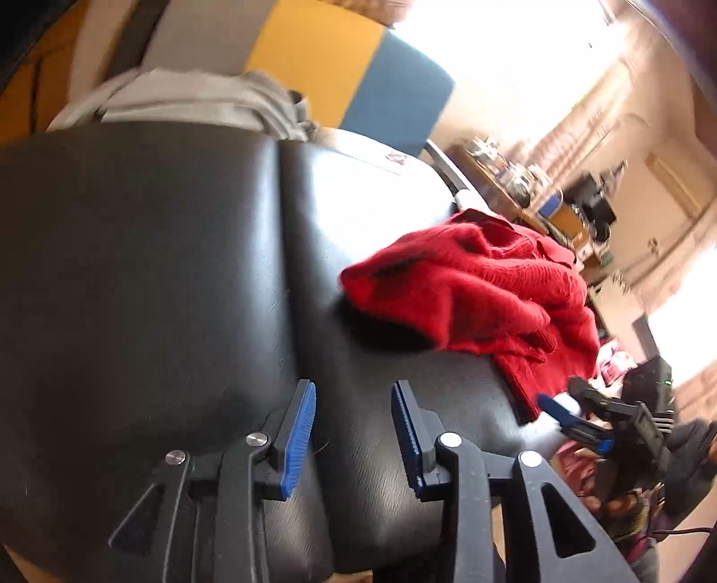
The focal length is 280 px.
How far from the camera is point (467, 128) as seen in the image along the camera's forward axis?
1307 mm

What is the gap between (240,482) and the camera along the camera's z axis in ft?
0.19

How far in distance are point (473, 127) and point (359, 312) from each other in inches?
67.88

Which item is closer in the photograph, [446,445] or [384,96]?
[446,445]

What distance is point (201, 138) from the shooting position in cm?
28.7

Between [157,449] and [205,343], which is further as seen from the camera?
[205,343]

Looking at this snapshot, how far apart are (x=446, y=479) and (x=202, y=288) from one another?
7.88 inches

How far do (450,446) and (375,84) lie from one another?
117.7cm

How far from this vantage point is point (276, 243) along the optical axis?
0.26 metres

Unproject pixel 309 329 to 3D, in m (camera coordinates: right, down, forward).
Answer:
(-0.034, 0.014, 0.219)

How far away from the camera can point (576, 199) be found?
6.162 ft

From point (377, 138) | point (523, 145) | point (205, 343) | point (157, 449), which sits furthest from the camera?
point (523, 145)

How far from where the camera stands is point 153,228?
18.6cm

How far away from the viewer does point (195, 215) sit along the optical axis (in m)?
0.21

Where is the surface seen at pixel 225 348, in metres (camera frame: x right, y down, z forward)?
(-0.089, 0.025, 0.177)

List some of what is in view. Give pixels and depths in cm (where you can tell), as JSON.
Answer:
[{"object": "black leather cushion", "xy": [157, 269], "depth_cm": 17.3}, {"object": "crumpled red knit sweater", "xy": [475, 292]}, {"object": "cluttered desk", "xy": [529, 189], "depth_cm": 144.7}, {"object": "folded grey garment", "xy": [202, 103]}]

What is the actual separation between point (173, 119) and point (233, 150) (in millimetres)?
156

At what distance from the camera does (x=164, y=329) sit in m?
0.16
